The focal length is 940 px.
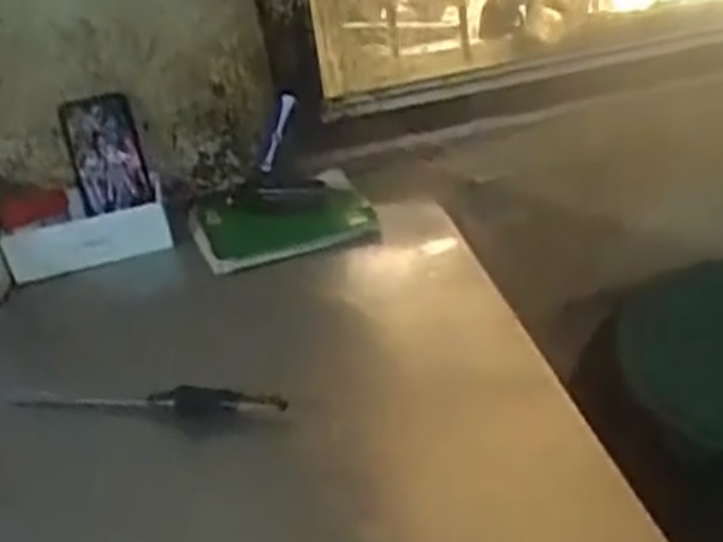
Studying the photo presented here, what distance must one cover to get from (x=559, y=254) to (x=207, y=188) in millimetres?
542

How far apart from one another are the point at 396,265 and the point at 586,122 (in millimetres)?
331

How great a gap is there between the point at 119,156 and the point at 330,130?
25.7 centimetres

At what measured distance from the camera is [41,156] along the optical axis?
1.135 metres

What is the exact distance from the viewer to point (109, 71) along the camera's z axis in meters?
1.116

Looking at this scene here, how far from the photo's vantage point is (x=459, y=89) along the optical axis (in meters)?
1.174

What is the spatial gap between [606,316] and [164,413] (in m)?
0.851

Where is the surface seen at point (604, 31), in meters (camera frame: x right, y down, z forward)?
(0.326, -0.320, 1.246)

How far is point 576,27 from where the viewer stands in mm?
1234

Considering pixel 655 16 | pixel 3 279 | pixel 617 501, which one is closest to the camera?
pixel 617 501

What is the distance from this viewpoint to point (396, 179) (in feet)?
4.029

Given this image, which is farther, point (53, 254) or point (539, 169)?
point (539, 169)

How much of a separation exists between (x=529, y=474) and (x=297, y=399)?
22.6 cm

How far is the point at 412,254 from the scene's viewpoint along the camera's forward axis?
3.474 ft

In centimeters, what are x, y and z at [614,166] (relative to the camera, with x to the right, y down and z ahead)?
(34.8, -14.4, 127.9)

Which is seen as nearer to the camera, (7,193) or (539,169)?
(7,193)

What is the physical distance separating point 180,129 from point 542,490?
2.115 ft

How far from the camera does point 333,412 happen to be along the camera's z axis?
84.3cm

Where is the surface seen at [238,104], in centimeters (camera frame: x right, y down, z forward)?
(-14.3, -19.5, 111.7)

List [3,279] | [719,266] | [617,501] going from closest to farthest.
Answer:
1. [617,501]
2. [3,279]
3. [719,266]

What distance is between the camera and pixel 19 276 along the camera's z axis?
1.078m

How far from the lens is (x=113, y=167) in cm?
109.7

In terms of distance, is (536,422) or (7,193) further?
(7,193)
